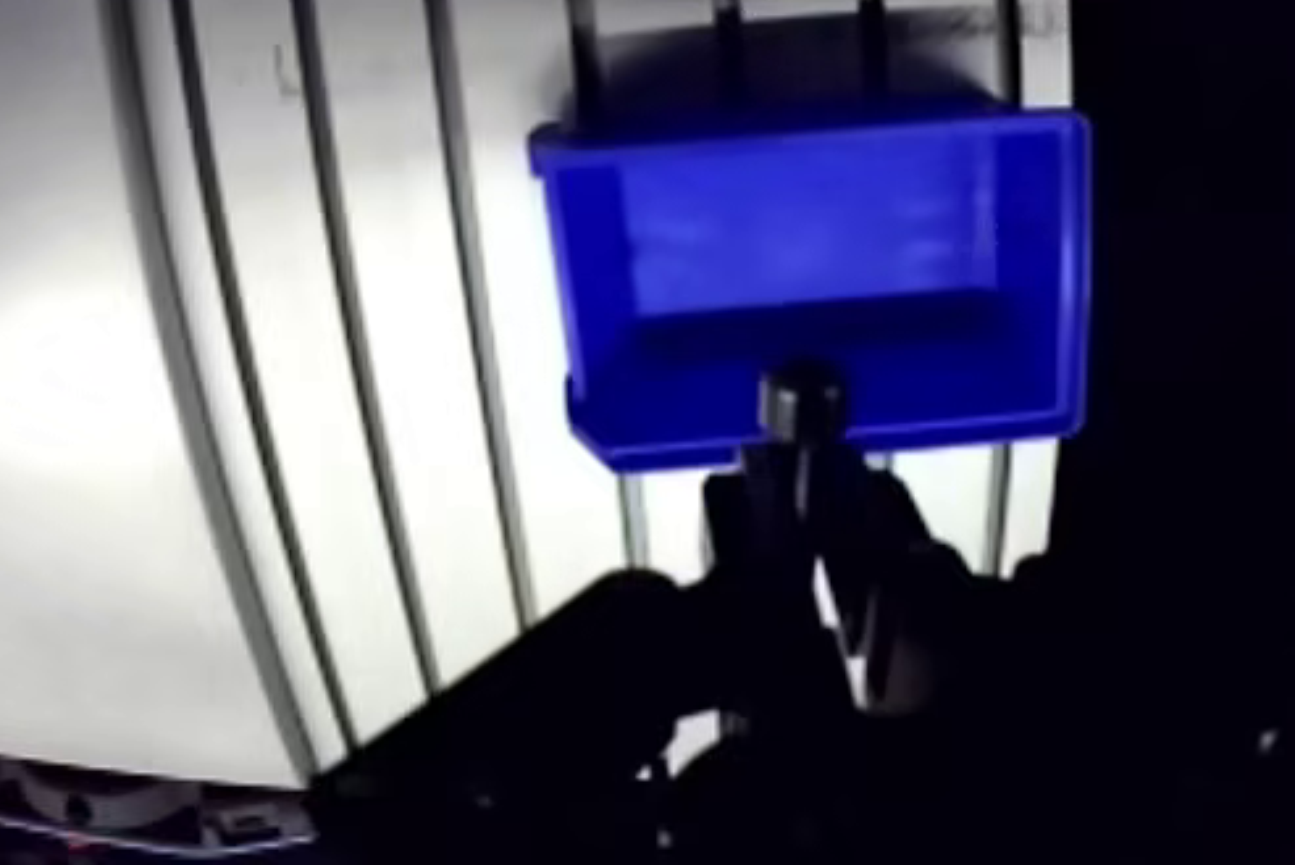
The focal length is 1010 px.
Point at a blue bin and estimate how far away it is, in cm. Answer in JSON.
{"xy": [868, 245], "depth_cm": 35.5}
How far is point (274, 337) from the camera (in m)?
0.382
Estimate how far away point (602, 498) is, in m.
0.401
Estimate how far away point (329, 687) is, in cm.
45.3
